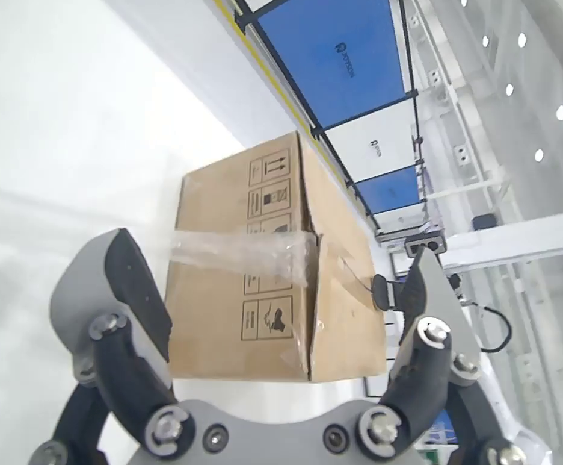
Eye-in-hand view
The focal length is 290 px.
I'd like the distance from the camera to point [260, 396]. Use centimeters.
around 42.4 cm
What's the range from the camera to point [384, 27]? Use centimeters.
around 216.8 cm
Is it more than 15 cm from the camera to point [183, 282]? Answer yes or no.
yes
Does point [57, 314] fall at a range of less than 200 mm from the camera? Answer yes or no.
yes
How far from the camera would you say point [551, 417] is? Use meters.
around 4.671 m
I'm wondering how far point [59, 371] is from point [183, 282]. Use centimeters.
around 12.4 cm
